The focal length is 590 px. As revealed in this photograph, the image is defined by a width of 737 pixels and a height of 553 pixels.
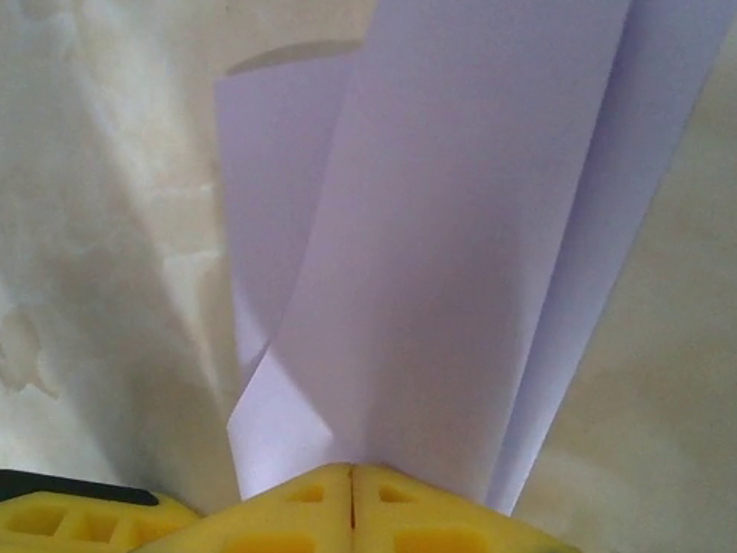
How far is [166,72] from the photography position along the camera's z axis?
112 mm

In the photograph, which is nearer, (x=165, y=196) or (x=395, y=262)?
(x=395, y=262)

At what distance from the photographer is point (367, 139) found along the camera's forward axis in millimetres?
85

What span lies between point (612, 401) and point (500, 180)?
0.031m

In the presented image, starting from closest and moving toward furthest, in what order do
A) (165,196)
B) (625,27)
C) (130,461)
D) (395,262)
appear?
(625,27) → (395,262) → (165,196) → (130,461)

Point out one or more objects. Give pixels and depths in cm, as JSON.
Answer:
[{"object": "paper", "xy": [465, 208], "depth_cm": 7.7}]

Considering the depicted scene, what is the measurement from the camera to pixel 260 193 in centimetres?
10.2

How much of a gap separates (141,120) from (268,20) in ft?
0.133

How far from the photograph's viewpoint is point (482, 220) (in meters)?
0.076

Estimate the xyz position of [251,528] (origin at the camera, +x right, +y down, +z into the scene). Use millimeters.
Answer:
(-14, 31, 71)

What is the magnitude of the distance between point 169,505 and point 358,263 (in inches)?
3.24

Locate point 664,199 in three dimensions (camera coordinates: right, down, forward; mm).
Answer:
(33, -9, 66)

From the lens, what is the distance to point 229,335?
0.115 m

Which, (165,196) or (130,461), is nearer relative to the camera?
(165,196)

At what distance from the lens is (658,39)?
0.206 ft

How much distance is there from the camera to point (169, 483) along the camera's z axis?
5.49 inches

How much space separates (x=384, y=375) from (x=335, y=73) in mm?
46

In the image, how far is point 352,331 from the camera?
92 mm
